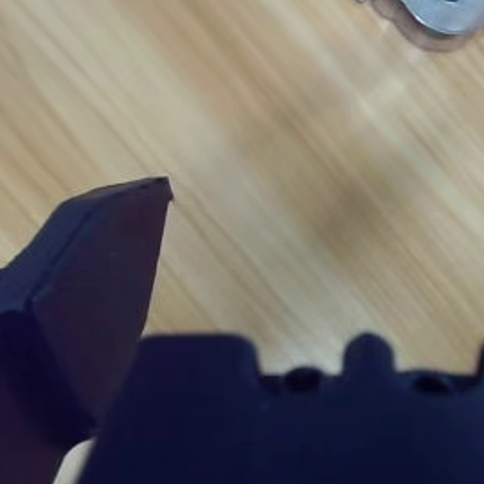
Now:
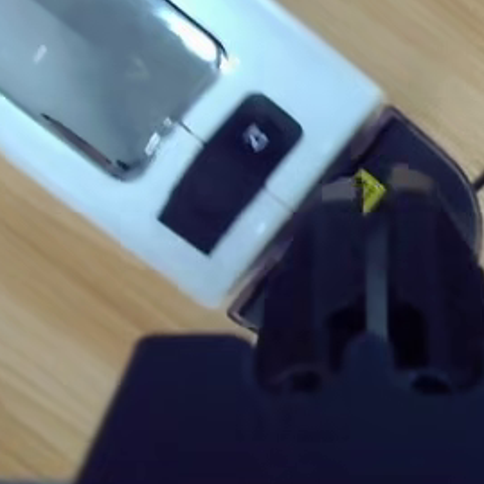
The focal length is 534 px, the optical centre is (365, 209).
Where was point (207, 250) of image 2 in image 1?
out of view
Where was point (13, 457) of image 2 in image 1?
[14, 132]
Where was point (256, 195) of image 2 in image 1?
out of view
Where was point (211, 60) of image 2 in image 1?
out of view
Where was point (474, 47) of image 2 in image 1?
out of view
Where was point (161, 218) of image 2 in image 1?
out of view
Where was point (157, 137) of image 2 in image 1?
out of view
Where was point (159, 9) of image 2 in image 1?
out of view
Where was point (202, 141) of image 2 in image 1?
out of view
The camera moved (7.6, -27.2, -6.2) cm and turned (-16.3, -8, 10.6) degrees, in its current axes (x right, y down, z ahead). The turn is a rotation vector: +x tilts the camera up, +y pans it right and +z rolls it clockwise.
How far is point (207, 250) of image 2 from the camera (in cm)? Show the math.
Match in image 1: out of view, so can't triangulate
Estimated depth ≈ 15.9 cm
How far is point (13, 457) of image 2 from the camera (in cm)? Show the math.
Match in image 1: (14, 132)
Lens distortion: small
Without the rotation = (14, 132) rotated by (16.3, 8, -10.6) degrees = (72, 41)
Parallax in y = 41 - 457 = -416 px
Pixels from centre = 41 - 209 = -168 px
Depth = (focal length * move down - pixels from centre * move ahead) / parallax = (534 * (-27.2) - (-168) * (-6.2)) / (-416) = (-14524.8 - 1041.6) / (-416) = -15566.4 / (-416) = 37.4 cm
